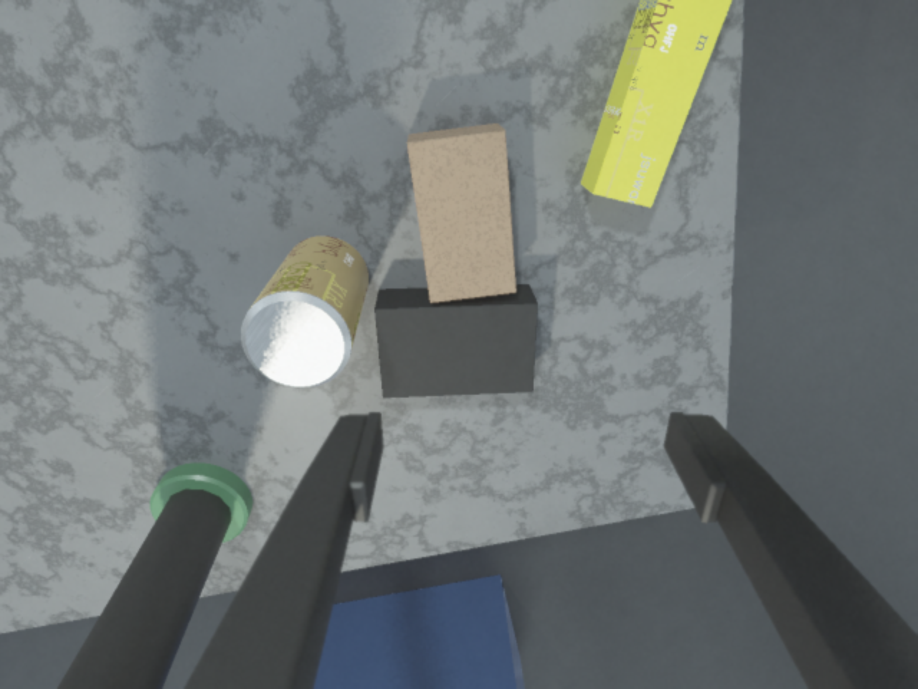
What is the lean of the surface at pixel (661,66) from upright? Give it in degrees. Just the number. 90
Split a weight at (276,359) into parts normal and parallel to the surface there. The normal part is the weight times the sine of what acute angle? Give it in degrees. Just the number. 90
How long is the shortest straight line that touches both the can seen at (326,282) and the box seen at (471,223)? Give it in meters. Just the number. 0.047
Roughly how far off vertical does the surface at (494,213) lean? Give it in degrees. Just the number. 90
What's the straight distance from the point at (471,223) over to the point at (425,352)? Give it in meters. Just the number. 0.108
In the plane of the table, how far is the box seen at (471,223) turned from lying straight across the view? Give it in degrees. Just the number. 84
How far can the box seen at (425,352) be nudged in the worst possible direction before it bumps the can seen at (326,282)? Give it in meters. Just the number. 0.009
